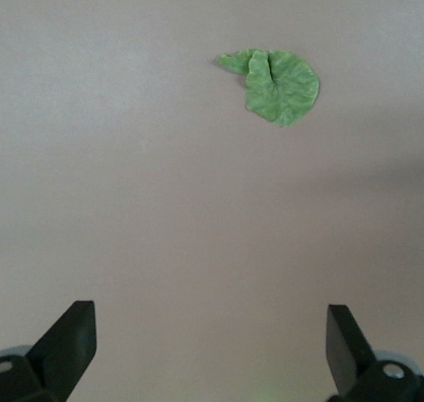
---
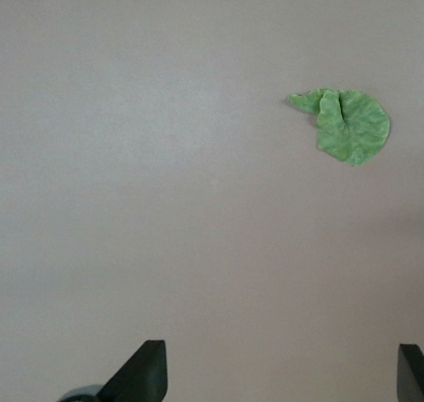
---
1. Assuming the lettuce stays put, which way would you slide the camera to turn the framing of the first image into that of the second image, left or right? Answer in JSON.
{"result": "left"}
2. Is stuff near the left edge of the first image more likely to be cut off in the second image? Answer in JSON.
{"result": "no"}
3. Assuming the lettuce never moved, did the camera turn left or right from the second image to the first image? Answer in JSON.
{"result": "right"}
